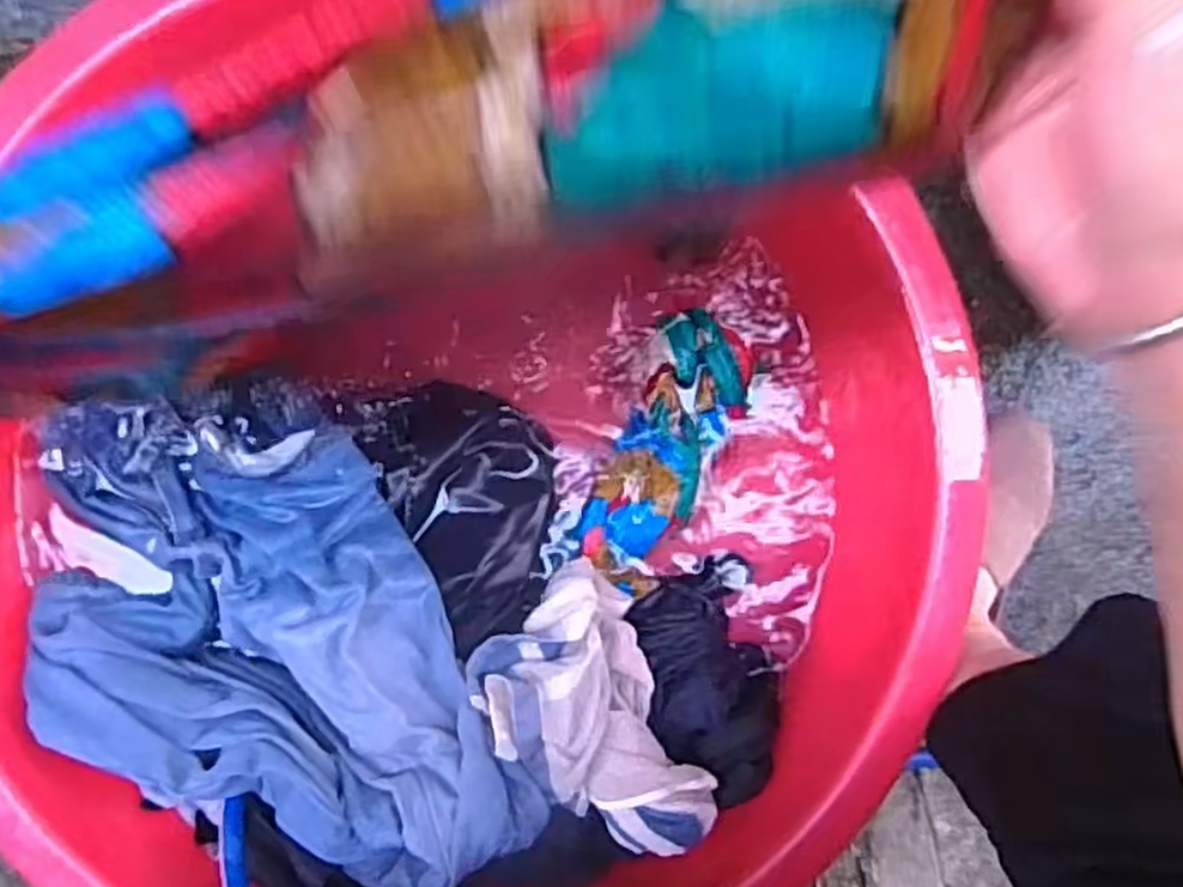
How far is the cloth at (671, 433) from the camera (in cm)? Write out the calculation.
Edges: (722, 324), (611, 577)
Real size ≈ 20.1 cm
Size in the image = sqrt((722 - 611)^2 + (577 - 324)^2) = 276 px
Focal length ≈ 890 px
Distance = focal length * real size / size in the image = 890 * 20.1 / 276 = 64.8 cm
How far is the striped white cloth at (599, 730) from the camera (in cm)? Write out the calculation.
Edges: (552, 573), (689, 848)
Real size ≈ 21.4 cm
Size in the image = sqrt((689 - 552)^2 + (848 - 573)^2) = 307 px
Distance = focal length * real size / size in the image = 890 * 21.4 / 307 = 62.0 cm
